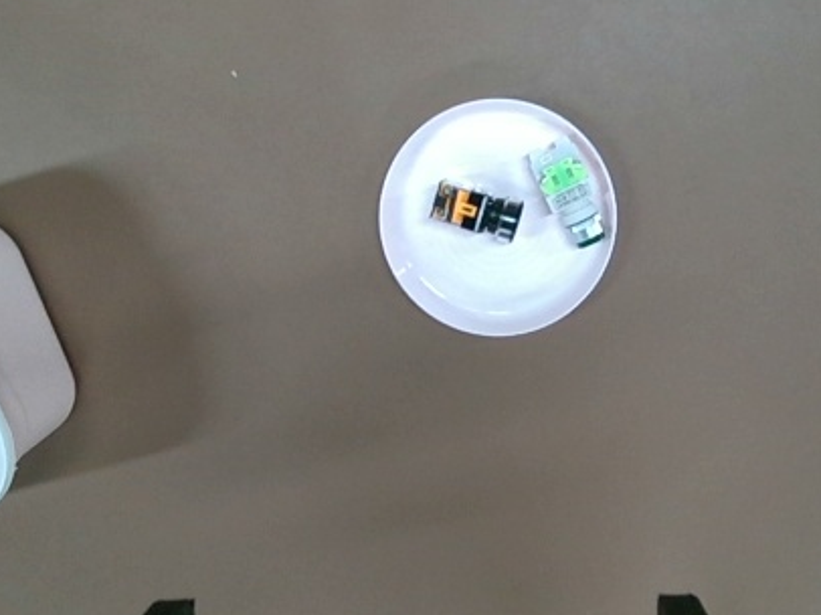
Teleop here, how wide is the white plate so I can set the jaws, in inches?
7.2 inches
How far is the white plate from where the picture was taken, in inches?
25.0 inches
